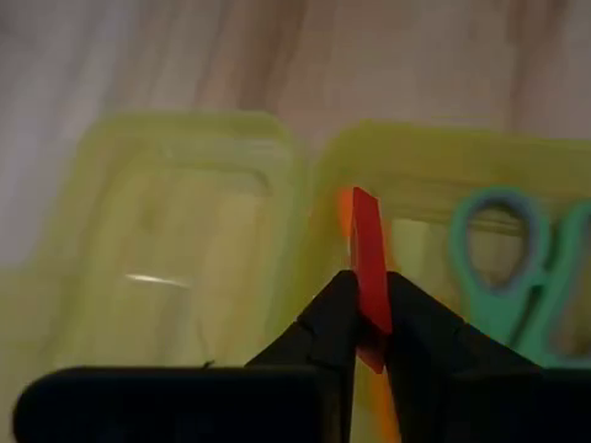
Question: From where the camera is, is the surface at (x=573, y=352) the more distant one compared to the tiny red block seen at (x=366, y=247)?
Answer: yes

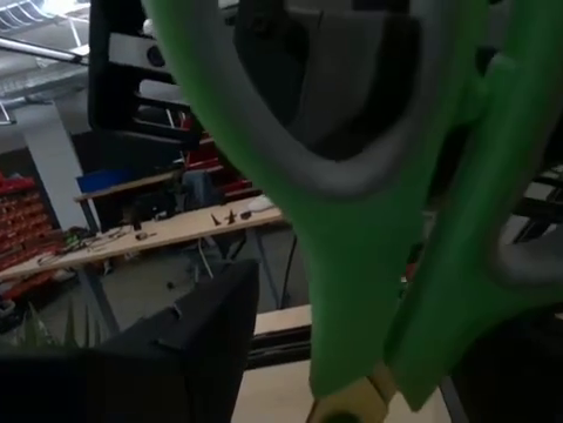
Question: From where the camera is, is the surface at (x=8, y=53) the more distant one compared to the surface at (x=214, y=284)?
Answer: yes

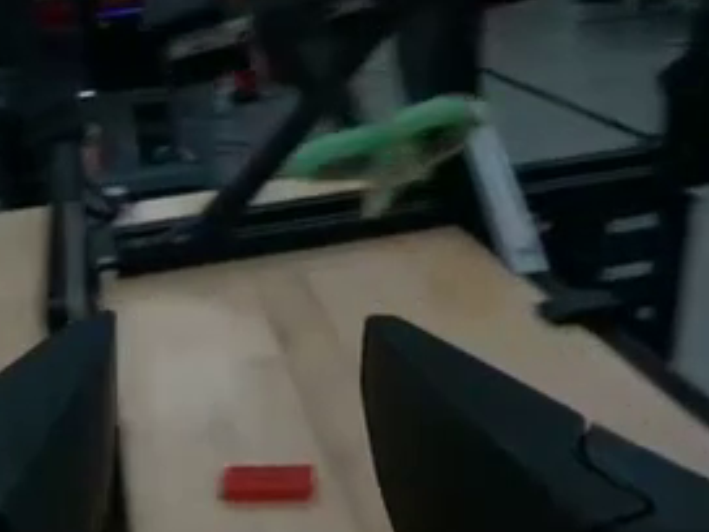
Question: From where the camera is, is the scissors seen at (x=381, y=139) the more distant one compared to the red block seen at (x=264, y=483)?
Answer: no

